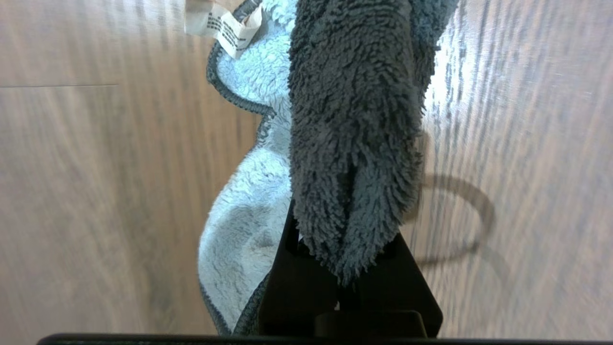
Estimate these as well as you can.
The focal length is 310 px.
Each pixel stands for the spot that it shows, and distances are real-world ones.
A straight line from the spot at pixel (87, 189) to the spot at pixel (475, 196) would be 25.1 cm long.
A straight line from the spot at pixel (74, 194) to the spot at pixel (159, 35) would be 12.7 cm long.
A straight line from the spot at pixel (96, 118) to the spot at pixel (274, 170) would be 12.3 cm long.
